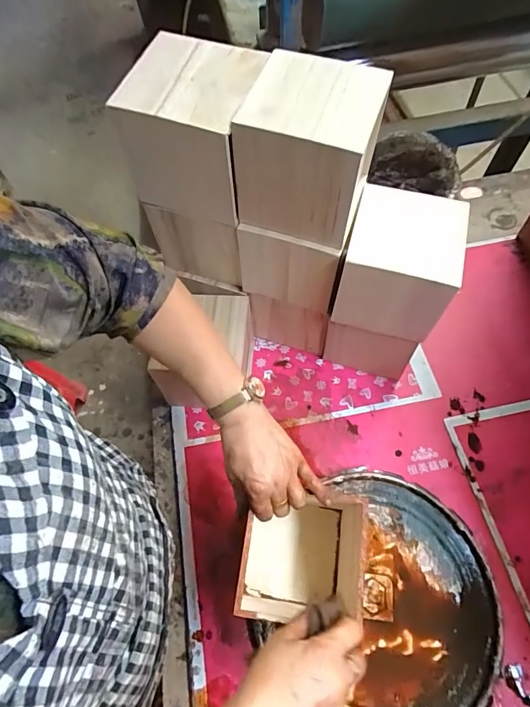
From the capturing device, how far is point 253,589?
1.681ft

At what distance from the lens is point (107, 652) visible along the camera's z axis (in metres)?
0.298

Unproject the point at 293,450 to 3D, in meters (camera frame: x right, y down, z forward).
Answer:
(0.031, 0.106, 0.457)

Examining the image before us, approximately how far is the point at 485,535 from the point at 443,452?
11.7 cm

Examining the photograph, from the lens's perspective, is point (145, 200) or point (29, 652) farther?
point (145, 200)

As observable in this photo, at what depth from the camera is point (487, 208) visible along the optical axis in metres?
0.840

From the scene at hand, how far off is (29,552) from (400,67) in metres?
0.955

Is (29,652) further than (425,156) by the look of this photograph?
No

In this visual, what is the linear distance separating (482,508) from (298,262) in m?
0.418

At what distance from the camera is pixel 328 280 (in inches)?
20.74

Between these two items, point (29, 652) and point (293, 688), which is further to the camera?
point (293, 688)

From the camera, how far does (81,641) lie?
24.7 centimetres

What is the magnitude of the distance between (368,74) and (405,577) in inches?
22.38

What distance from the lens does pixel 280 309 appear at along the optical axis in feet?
2.026

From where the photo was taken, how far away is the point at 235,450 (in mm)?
433

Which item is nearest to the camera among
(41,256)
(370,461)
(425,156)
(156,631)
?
(41,256)

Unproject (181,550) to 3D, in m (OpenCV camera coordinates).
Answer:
(-0.113, 0.266, 0.568)

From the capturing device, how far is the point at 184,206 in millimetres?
486

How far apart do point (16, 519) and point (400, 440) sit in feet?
1.749

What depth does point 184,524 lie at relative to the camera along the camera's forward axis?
1.906 feet

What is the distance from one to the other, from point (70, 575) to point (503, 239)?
864mm

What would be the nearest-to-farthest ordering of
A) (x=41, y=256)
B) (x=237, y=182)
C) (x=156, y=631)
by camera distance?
(x=41, y=256)
(x=156, y=631)
(x=237, y=182)

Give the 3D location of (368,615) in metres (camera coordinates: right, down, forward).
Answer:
(0.127, 0.320, 0.514)
